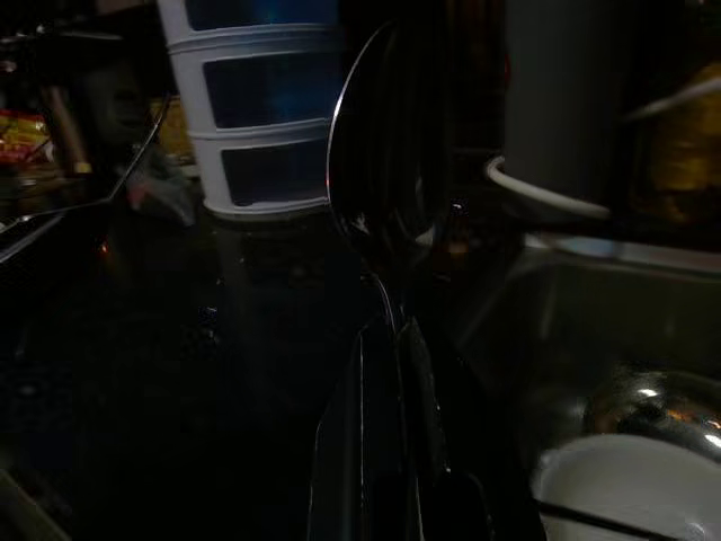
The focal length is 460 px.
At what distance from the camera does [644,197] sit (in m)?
0.49

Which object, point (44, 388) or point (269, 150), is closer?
point (44, 388)

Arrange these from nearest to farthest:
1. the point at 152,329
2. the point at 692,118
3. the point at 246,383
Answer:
the point at 246,383, the point at 152,329, the point at 692,118

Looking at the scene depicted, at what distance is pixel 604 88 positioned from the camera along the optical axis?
1.370ft

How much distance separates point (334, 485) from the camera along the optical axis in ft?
0.21

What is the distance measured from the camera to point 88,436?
242 millimetres

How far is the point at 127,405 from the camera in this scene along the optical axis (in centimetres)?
26.5

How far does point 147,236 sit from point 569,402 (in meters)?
0.51

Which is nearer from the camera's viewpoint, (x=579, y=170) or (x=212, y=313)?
(x=212, y=313)

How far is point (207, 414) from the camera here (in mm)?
253

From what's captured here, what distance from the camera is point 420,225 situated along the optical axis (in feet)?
0.39

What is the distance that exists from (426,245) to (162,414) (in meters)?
0.21

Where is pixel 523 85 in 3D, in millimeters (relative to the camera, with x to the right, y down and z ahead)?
(156, -168, 443)

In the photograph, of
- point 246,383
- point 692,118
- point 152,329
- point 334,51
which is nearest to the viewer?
point 246,383

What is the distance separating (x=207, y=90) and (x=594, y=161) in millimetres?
422

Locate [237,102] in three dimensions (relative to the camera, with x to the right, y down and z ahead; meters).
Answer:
(-0.144, -0.182, 0.533)

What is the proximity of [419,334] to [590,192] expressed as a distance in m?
0.44

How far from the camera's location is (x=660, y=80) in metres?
0.44

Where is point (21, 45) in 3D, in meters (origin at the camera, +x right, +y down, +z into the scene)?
(-0.497, -0.311, 0.677)

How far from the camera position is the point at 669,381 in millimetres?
432

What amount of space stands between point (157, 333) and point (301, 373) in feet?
0.42

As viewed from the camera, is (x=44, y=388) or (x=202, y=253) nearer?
(x=44, y=388)

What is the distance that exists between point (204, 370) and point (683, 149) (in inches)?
18.82
